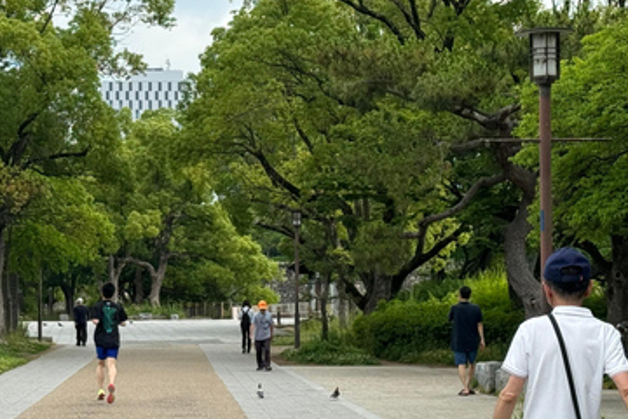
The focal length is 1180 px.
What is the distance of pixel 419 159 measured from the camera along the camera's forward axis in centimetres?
2552

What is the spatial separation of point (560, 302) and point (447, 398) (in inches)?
547

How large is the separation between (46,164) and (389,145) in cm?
1452

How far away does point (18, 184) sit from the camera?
1281 inches

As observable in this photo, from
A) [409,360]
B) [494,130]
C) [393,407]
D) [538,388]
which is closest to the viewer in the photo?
[538,388]

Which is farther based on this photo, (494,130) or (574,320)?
(494,130)

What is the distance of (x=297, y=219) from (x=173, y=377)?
364 inches

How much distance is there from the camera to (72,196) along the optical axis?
1409 inches

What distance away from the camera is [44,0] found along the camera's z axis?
35961mm

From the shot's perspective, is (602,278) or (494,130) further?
(602,278)

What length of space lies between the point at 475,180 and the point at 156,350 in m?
12.2

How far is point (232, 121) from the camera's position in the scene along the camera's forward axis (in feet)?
107

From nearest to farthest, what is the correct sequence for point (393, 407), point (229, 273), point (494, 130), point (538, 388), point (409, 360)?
point (538, 388) → point (393, 407) → point (494, 130) → point (409, 360) → point (229, 273)

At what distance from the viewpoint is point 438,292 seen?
37.4 meters

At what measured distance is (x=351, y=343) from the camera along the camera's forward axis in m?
31.9

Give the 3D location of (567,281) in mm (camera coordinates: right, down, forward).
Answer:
(1048, 304, 5014)

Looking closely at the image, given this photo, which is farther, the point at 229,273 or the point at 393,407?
the point at 229,273

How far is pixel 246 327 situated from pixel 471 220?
7.89 metres

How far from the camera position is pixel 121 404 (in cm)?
1721

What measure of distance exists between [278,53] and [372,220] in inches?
199

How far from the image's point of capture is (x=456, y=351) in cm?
1986

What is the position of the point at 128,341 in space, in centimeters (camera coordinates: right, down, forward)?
(-699, 496, 4380)

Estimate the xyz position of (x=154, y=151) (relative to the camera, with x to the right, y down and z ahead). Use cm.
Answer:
(-516, -190, 3794)
